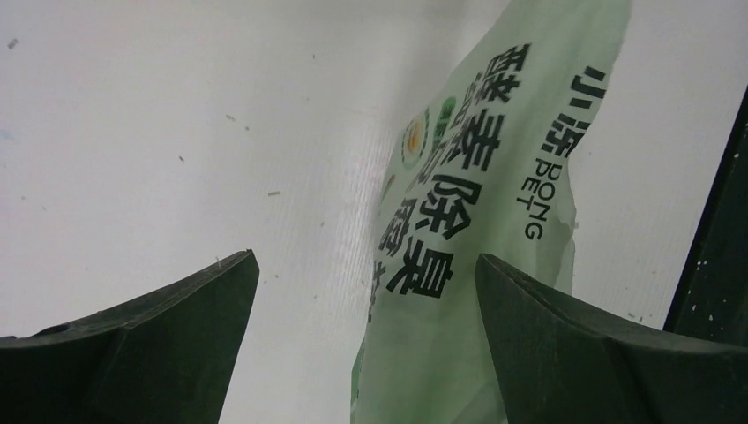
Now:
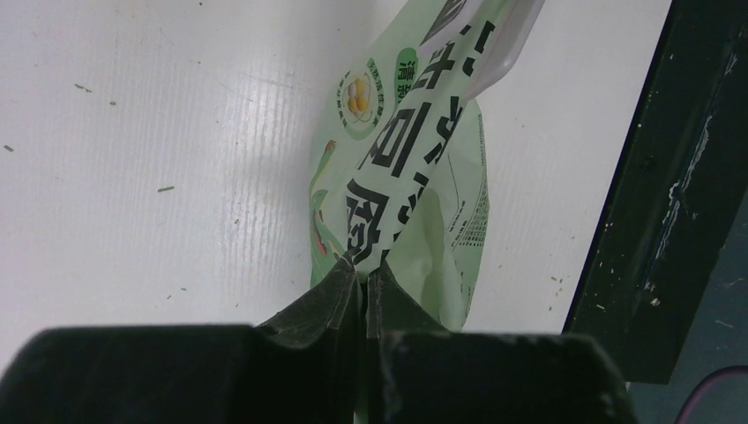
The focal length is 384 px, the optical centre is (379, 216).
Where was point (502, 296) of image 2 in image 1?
hidden
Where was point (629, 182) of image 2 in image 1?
[726, 217]
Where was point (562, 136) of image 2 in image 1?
[636, 164]
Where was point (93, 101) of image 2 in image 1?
[235, 127]
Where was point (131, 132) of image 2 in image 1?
[256, 149]
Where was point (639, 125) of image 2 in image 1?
[736, 155]
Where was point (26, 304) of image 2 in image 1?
[171, 273]
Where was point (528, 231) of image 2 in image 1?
[599, 260]
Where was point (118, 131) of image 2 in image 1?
[248, 148]
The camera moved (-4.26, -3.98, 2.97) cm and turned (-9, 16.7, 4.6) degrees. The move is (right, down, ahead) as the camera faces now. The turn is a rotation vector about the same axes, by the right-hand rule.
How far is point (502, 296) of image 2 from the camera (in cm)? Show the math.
Match in image 1: hidden, so can't triangulate
Estimated depth ≈ 33.3 cm
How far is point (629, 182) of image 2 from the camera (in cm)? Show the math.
Match in image 1: (726, 217)
Lens distortion: small
Without the rotation = (726, 217) rotated by (9, -16.7, -4.6) degrees = (562, 142)
Disparity in x = 562 − 629 = -67 px
Pixels from centre = 562 − 379 = 183 px
Depth = (focal length × move right − pixels from centre × move ahead) ÷ disparity = (384 × (-4.26) − 183 × 2.97) ÷ (-67) = (-1635.84 − 543.51) ÷ (-67) = -2179.35 ÷ (-67) = 32.5 cm
